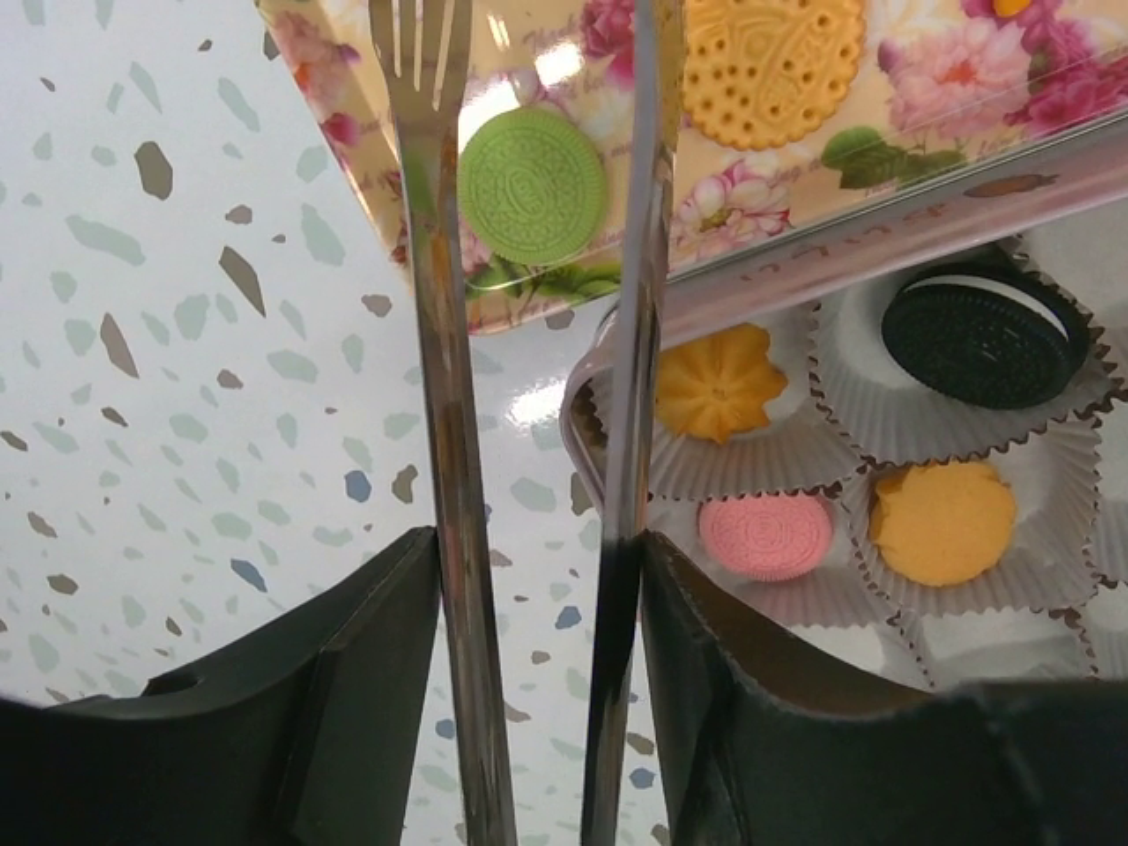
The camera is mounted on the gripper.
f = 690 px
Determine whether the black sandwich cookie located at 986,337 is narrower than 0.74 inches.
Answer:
nope
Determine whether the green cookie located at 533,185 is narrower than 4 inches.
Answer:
yep
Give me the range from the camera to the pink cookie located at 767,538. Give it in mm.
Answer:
235 millimetres
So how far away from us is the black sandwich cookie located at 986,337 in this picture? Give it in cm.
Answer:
16.8 centimetres
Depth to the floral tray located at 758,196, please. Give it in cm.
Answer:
19.4 centimetres
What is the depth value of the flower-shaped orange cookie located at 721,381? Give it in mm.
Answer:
207 millimetres
